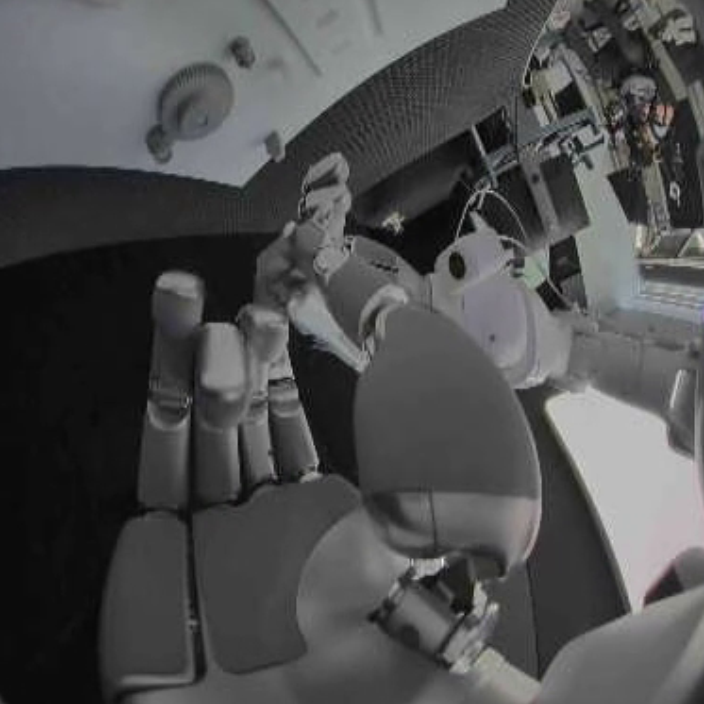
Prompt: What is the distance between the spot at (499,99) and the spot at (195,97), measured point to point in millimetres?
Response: ~579 millimeters

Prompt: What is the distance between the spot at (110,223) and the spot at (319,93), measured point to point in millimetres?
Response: ~258 millimeters

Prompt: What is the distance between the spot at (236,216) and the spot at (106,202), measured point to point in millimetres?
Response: ~245 millimeters

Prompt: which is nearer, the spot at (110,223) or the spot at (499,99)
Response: The spot at (110,223) is closer.

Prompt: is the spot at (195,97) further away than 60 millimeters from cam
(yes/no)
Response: yes

